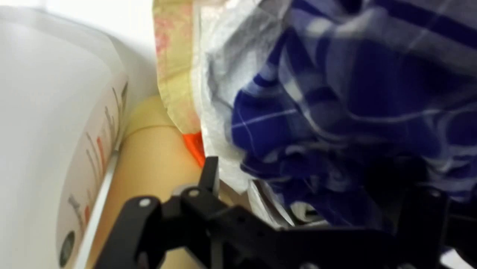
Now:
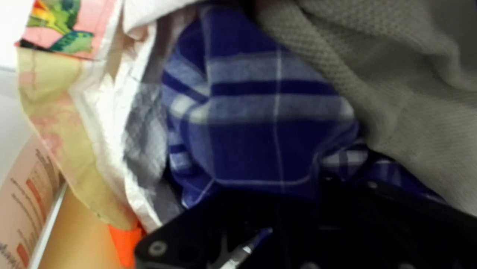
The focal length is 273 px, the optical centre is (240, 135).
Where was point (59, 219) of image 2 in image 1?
[115, 184]
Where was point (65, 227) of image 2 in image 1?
[124, 193]
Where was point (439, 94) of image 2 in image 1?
out of view
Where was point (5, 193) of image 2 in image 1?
[80, 146]
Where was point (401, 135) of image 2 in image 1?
out of view
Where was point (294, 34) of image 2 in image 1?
out of view
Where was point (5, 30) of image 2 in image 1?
out of view
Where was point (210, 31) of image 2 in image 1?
out of view
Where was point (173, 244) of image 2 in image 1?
on the gripper
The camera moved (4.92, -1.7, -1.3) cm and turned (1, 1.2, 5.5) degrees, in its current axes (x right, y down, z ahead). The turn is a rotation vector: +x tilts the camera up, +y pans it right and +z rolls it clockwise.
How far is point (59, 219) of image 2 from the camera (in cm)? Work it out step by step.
Match in image 1: (115, 184)
Lens distortion: small
Corrected for the turn = (115, 184) rotated by (-1, -1.2, -5.5) degrees = (113, 202)
Parallax in x = 113 - 59 = 54 px
Pixels from centre = 113 - 240 = -127 px
Depth = (focal length * move right - pixels from centre * move ahead) / parallax = (273 * 4.92 - (-127) * (-1.3)) / 54 = (1343.16 - 165.1) / 54 = 1178.06 / 54 = 21.8 cm
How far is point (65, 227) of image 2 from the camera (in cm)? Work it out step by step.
Match in image 1: (124, 193)
Lens distortion: small
Corrected for the turn = (124, 193) rotated by (-1, -1.2, -5.5) degrees = (123, 210)
Parallax in x = 123 - 65 = 58 px
Pixels from centre = 123 - 240 = -117 px
Depth = (focal length * move right - pixels from centre * move ahead) / parallax = (273 * 4.92 - (-117) * (-1.3)) / 58 = (1343.16 - 152.1) / 58 = 1191.06 / 58 = 20.5 cm
